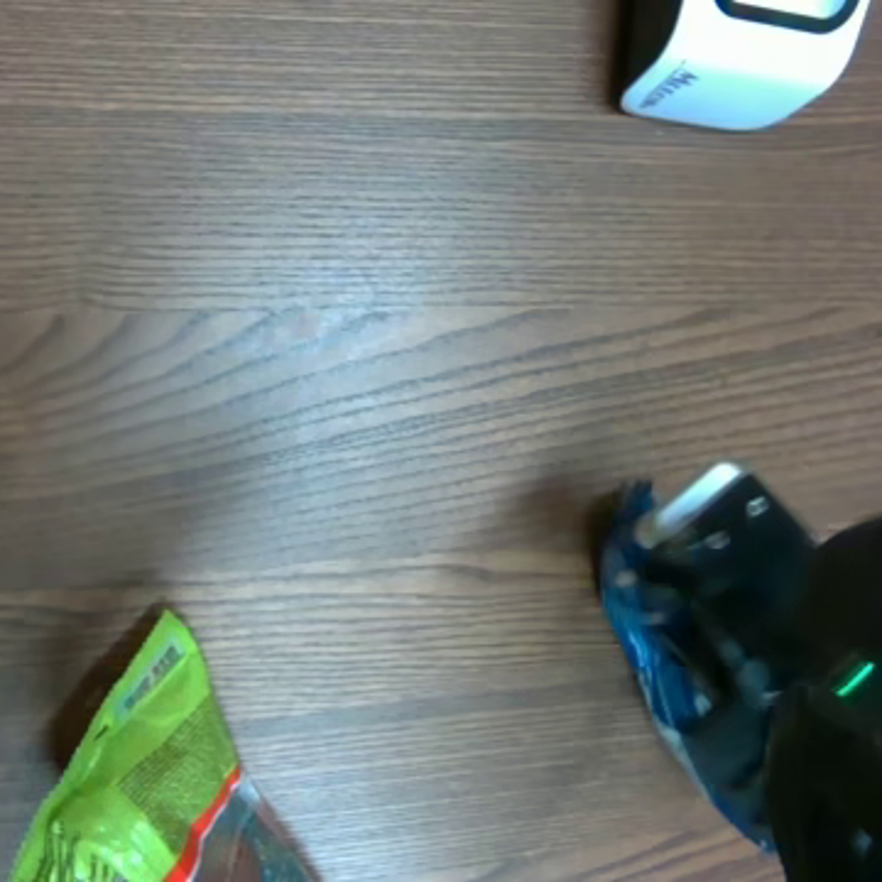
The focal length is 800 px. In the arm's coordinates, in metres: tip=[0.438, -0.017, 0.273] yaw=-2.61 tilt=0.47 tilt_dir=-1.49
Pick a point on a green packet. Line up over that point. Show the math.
Green packet: pixel (155, 817)
Going straight down, the gripper lands at: (209, 492)
Offset right in the image ≈ -0.024 m
Offset up in the image ≈ -0.120 m
Image right, in the arm's axes = (cos(yaw), sin(yaw)) = (cos(-2.61), sin(-2.61)) = (-0.862, -0.507)
Image up, in the arm's axes = (-sin(yaw), cos(yaw)) = (0.507, -0.862)
Move = offset right × image right + offset up × image up = -0.024 × (-0.862, -0.507) + (-0.120) × (0.507, -0.862) = (-0.040, 0.116) m
Target = tip + move = (0.438, -0.017) + (-0.040, 0.116) = (0.398, 0.099) m
Distance to move = √((-0.040)² + 0.116²) = 0.123 m
Lined up before the move (within 0.02 m)? 0.123 ≥ 0.02, so no
